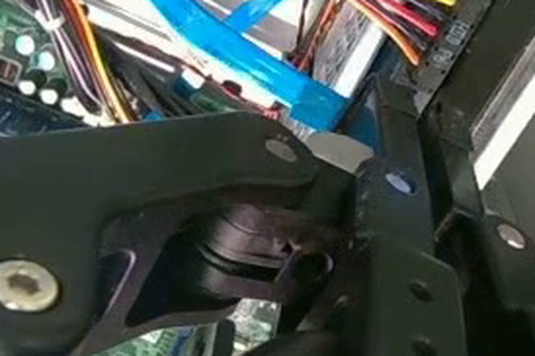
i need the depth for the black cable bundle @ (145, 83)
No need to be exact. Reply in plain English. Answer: The estimated depth of the black cable bundle @ (145, 83) from the camera is 273 millimetres.
